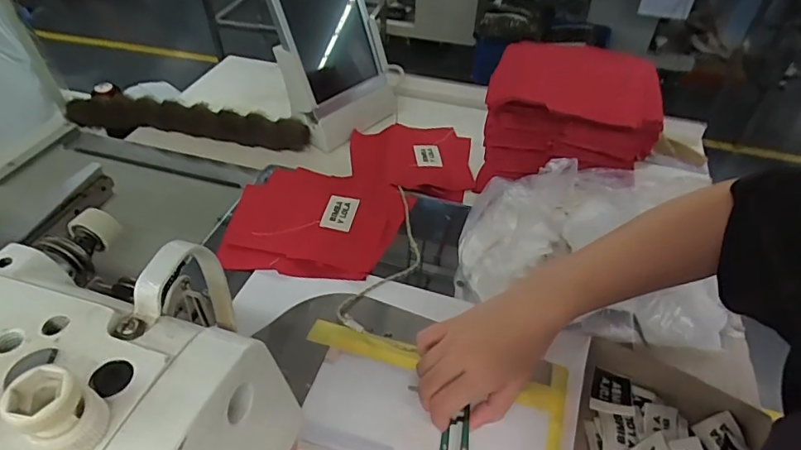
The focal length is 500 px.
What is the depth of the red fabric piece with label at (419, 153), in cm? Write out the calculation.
Edges: (350, 151), (469, 160)
Real size: about 16.5 cm
Size in the image = sqrt((469 - 350)^2 + (160 - 151)^2) = 119 px
Depth = focal length * real size / size in the image = 500 * 16.5 / 119 = 69.3 cm
